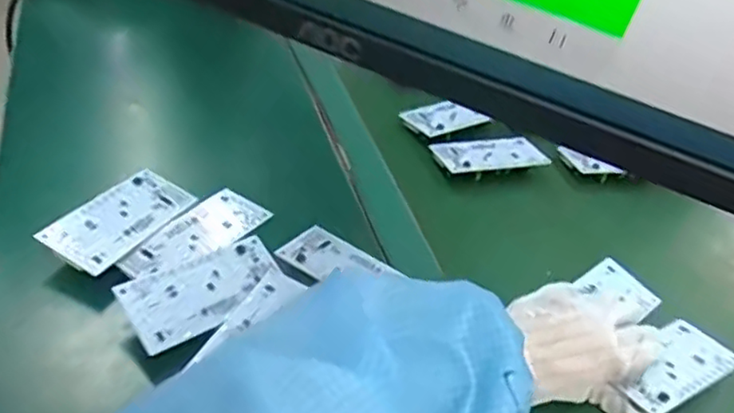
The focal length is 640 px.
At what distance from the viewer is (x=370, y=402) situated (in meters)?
0.31

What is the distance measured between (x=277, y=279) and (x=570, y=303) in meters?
0.21

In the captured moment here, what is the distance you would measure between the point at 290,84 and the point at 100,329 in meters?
0.70

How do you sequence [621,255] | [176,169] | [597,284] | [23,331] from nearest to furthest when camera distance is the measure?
[23,331] < [597,284] < [621,255] < [176,169]

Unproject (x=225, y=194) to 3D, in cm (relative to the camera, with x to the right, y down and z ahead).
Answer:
(-11.7, -1.0, 52.7)

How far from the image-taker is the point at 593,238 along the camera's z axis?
0.69 m

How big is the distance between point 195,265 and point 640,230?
47.0 centimetres

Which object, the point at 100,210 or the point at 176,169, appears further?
the point at 176,169

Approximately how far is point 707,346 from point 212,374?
39.2 cm

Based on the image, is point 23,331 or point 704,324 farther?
point 704,324

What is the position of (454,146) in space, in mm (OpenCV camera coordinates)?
(90, -62, 656)

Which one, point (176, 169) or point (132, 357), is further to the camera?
point (176, 169)

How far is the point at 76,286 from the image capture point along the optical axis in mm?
441

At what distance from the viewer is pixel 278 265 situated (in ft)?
1.58

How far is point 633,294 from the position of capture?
20.64 inches

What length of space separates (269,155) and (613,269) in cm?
74.3

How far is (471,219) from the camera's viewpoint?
0.68m

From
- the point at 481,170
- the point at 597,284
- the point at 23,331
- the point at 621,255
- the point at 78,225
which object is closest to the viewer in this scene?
the point at 23,331

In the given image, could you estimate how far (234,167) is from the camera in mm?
1151

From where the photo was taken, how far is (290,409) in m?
0.28

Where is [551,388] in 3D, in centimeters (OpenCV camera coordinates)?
(12.6, 12.5, 43.8)

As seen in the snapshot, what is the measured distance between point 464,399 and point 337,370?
10.6 cm

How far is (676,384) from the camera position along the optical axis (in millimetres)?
460
